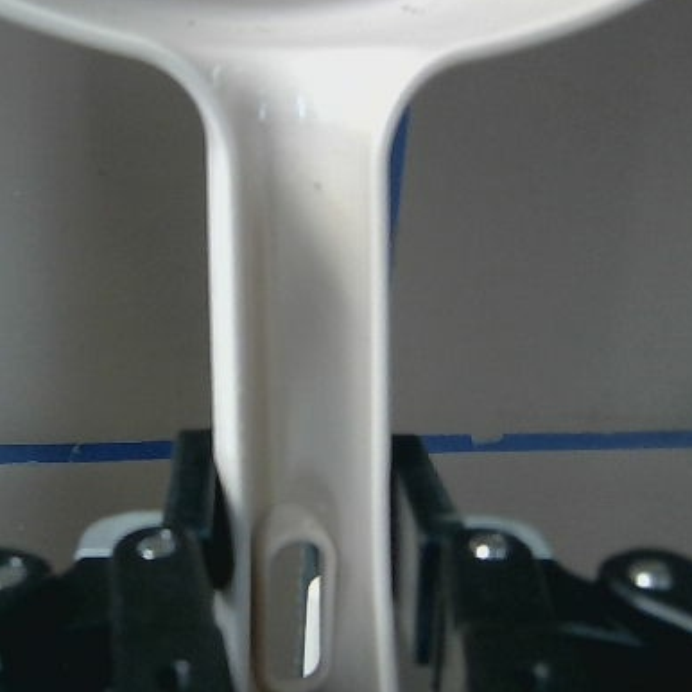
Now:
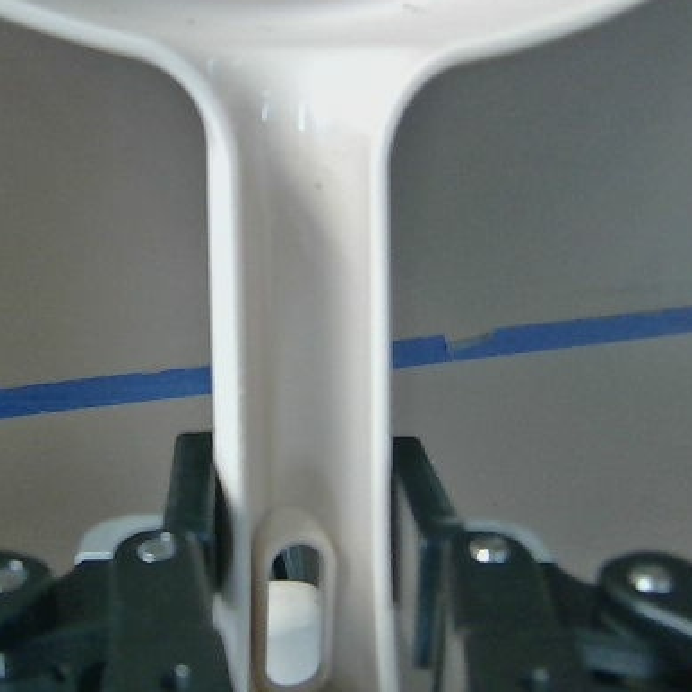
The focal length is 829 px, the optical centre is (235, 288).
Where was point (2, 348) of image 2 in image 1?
hidden
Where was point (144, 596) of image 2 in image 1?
on the gripper
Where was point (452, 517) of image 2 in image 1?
on the gripper
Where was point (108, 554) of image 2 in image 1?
on the gripper
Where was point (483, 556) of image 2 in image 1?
on the gripper
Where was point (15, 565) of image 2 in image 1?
on the gripper
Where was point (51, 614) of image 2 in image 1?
on the gripper
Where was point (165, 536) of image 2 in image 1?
on the gripper
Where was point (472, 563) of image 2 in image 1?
on the gripper
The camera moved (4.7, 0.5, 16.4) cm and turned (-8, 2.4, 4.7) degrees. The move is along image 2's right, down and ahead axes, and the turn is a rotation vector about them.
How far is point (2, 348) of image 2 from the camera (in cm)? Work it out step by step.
Match in image 1: hidden, so can't triangulate
Estimated depth ≈ 22.9 cm
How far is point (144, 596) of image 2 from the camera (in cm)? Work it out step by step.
Match in image 1: it moves with the camera, so can't triangulate
Estimated depth ≈ 9.6 cm
